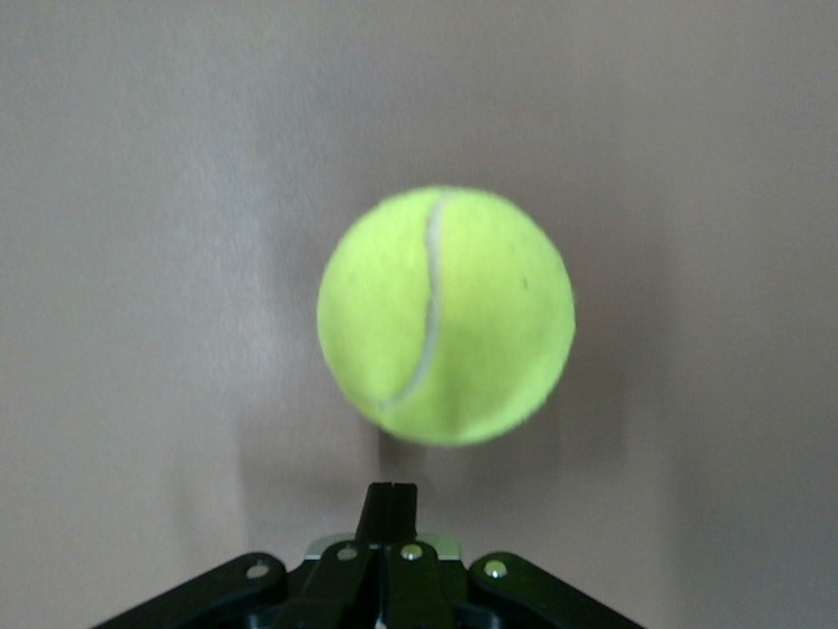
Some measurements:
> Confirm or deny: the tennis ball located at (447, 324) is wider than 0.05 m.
Yes.
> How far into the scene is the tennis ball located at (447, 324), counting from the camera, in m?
0.121 m.
